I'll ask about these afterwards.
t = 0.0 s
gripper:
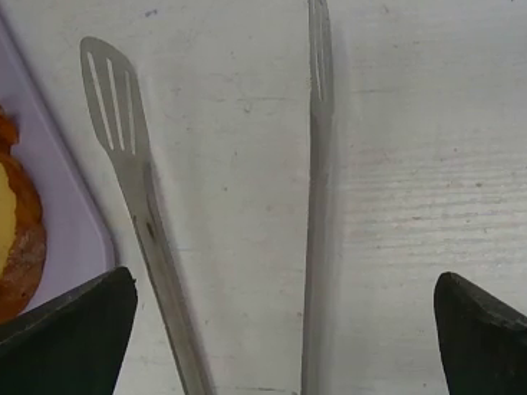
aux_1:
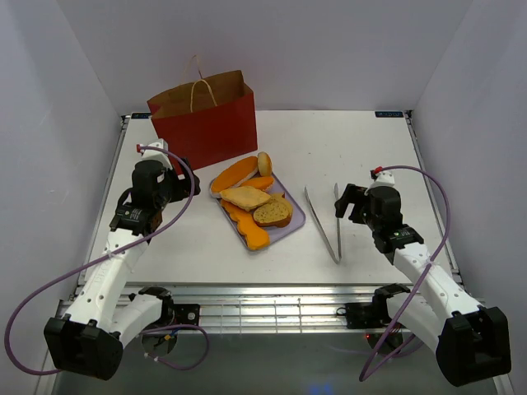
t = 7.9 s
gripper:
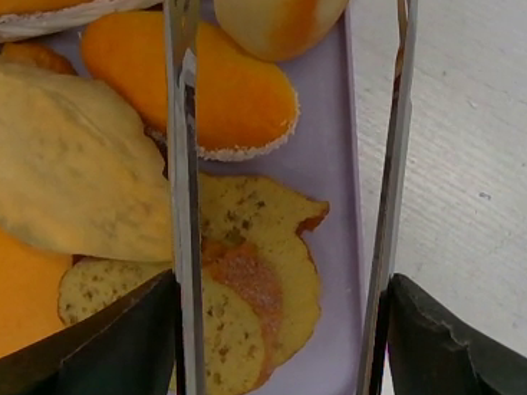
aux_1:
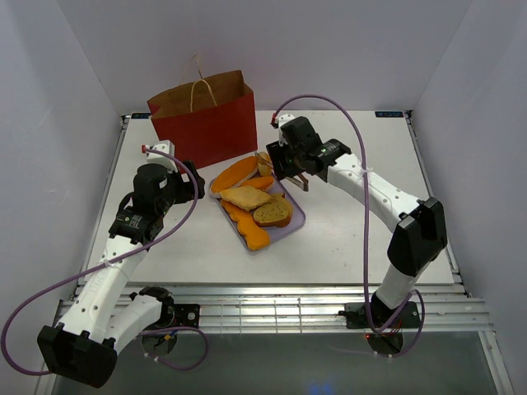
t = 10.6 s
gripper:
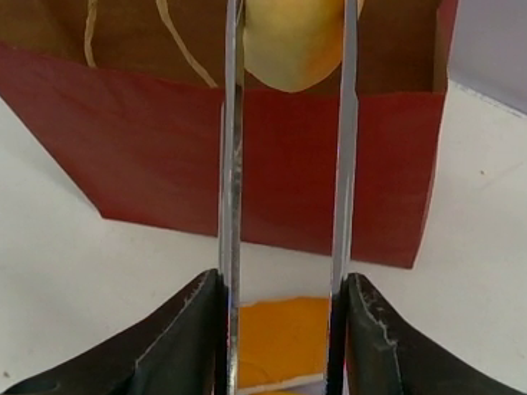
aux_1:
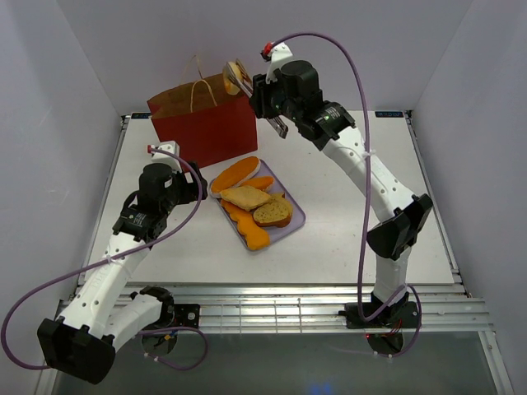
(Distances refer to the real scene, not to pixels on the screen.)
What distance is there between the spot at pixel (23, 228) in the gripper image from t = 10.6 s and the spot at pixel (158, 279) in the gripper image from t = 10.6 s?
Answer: 162 mm.
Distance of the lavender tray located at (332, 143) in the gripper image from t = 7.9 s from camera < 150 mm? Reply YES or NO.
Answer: NO.
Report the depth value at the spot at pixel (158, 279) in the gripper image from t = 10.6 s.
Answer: 552 mm.
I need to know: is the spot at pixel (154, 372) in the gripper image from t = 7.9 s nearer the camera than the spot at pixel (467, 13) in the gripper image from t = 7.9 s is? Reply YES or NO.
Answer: YES.
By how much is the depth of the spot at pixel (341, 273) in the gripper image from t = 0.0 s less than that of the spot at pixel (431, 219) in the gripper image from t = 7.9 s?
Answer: 70 mm.
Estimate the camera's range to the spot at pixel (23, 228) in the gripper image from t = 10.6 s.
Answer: 601 mm.
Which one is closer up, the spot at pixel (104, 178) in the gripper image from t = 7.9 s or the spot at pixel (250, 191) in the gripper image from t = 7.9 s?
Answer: The spot at pixel (104, 178) in the gripper image from t = 7.9 s.
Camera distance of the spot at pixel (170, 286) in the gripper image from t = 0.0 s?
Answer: 271 mm.
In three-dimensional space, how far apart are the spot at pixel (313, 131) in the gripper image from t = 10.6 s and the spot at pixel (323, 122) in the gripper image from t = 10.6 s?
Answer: 12 mm.
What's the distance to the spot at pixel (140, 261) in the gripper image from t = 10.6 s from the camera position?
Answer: 563 mm.
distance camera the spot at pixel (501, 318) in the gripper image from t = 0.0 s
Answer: 105 mm.
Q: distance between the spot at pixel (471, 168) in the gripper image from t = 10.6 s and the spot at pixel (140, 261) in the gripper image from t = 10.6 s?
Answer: 343 mm.
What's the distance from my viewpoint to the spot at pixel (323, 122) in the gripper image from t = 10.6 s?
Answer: 317 mm.
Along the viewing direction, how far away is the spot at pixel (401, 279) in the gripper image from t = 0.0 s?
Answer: 233 mm.
